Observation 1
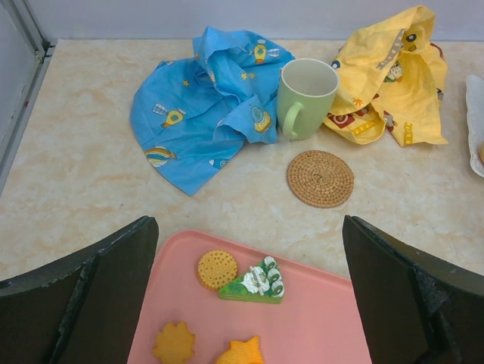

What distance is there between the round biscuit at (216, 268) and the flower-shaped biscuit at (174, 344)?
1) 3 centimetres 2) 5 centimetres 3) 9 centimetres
3
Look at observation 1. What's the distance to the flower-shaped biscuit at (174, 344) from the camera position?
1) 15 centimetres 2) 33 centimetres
2
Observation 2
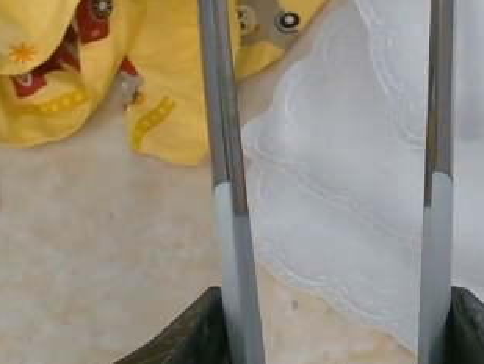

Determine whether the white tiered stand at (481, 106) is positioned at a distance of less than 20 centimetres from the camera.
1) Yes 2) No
2
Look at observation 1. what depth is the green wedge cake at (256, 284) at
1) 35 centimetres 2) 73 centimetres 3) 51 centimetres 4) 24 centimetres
1
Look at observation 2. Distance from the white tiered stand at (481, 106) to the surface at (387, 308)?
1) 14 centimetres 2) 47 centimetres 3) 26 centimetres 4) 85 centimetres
3
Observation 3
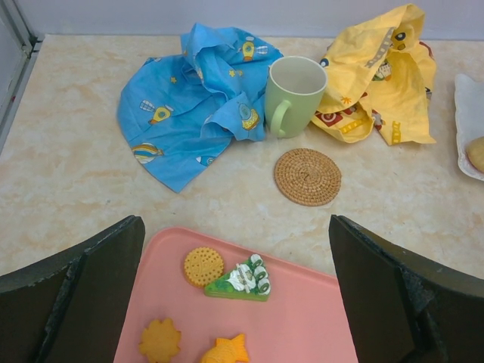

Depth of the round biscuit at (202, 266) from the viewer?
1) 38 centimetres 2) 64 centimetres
1
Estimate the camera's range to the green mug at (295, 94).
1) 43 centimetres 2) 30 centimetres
1
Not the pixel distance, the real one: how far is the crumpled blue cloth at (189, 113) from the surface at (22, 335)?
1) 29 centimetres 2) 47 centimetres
2
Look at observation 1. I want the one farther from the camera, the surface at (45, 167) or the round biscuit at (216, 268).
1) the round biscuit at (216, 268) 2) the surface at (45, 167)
2
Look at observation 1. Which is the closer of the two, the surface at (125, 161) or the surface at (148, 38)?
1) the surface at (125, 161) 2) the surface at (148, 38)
1
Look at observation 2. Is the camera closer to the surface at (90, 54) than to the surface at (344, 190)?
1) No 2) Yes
1
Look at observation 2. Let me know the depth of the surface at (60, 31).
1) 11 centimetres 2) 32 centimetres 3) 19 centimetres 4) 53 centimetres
4
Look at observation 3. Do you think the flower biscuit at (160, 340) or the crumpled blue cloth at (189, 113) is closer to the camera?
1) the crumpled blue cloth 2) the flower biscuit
2
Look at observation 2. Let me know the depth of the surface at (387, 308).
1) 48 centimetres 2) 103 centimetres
1
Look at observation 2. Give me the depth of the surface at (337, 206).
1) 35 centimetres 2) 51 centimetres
2
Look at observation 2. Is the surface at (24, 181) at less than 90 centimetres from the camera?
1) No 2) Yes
2
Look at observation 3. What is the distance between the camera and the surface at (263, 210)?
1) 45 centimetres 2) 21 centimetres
1
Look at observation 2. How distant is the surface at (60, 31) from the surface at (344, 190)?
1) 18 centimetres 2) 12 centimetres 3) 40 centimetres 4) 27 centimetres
4
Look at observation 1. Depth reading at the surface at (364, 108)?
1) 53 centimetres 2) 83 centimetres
1
